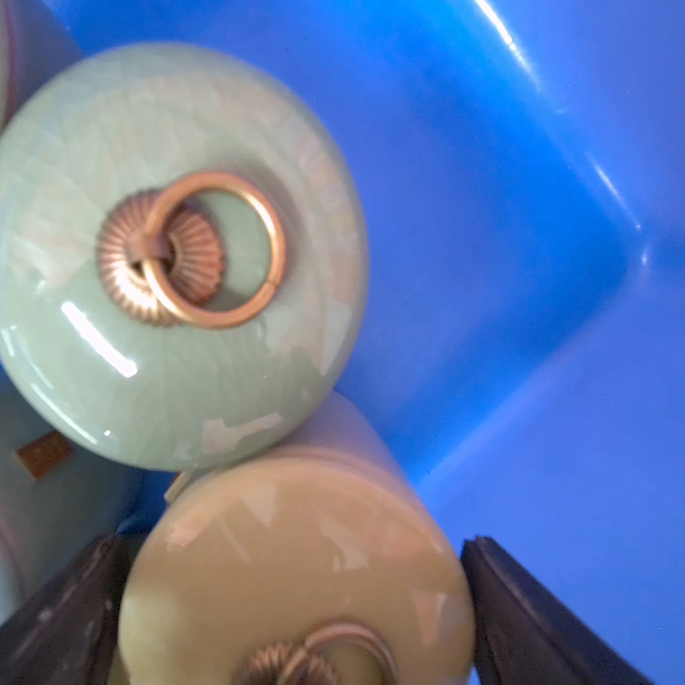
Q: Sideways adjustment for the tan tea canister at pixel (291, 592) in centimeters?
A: From here, 0.2 cm to the left.
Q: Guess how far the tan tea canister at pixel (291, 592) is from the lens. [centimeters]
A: Close to 6.8 cm.
